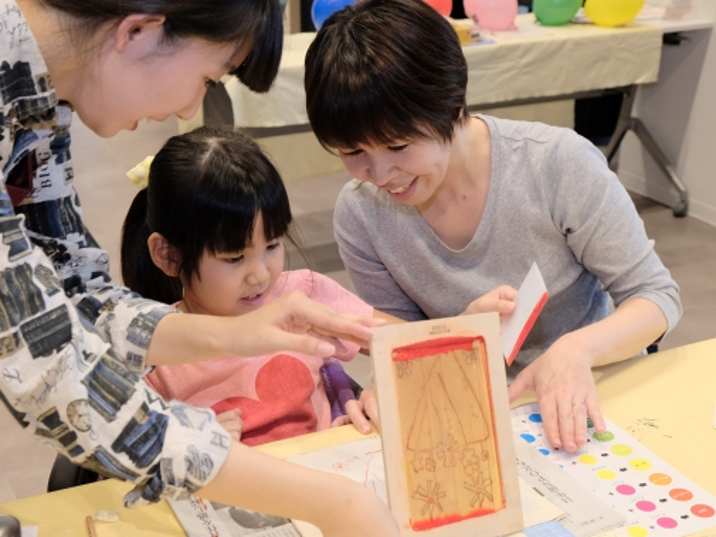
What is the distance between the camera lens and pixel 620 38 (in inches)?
147

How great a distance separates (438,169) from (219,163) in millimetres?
357

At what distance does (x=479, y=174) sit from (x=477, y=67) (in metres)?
2.01

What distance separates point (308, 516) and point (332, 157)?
8.71 feet

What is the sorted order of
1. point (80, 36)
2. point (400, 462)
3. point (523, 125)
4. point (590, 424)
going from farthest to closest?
point (523, 125) → point (590, 424) → point (400, 462) → point (80, 36)

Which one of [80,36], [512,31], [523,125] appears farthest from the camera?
[512,31]

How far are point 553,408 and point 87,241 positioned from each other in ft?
2.25

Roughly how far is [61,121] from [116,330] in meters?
0.26

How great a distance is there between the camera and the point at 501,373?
1098 mm

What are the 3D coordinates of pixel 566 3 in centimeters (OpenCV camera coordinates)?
(86, -109, 374)

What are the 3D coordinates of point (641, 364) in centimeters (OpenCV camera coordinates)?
(45, 15, 146)

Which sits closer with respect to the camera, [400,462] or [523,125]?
[400,462]

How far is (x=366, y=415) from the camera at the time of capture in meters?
1.34

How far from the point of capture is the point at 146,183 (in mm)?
1605

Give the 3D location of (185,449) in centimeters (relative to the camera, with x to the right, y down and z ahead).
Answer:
(-16, 17, 83)

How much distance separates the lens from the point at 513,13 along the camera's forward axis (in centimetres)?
375

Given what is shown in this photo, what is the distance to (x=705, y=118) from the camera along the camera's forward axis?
395cm

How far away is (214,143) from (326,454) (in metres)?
0.56

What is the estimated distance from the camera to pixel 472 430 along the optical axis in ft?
3.61

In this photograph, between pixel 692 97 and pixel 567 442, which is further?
pixel 692 97

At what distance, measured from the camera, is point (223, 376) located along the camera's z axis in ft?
4.90

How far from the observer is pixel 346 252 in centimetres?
173

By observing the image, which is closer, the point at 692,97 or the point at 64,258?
the point at 64,258
